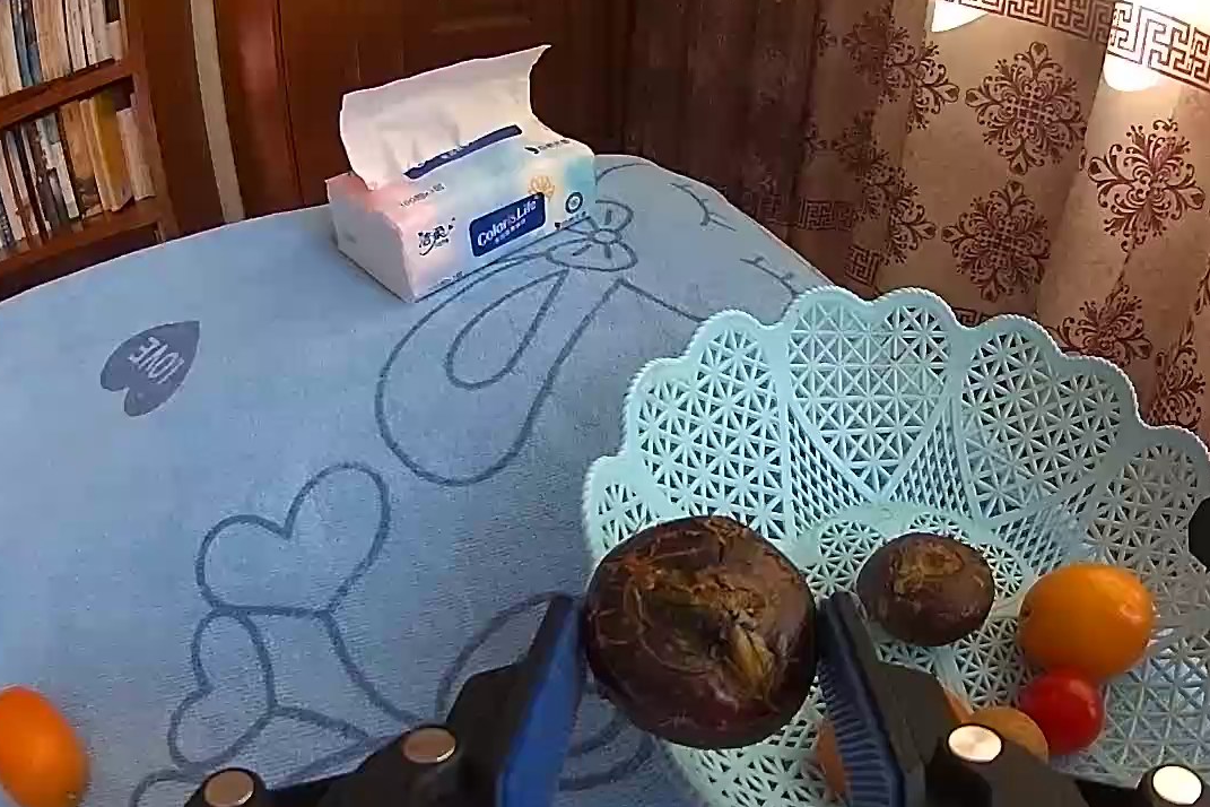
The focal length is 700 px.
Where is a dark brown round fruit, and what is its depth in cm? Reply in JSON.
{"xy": [698, 618], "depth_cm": 10.8}
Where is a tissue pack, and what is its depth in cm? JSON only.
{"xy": [454, 180], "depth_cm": 31.2}
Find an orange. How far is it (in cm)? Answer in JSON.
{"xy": [1088, 618], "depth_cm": 17.6}
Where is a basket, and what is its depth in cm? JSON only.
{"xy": [850, 425], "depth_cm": 25.0}
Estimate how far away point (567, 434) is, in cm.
25.8
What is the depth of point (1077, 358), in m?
0.234
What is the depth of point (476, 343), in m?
0.292
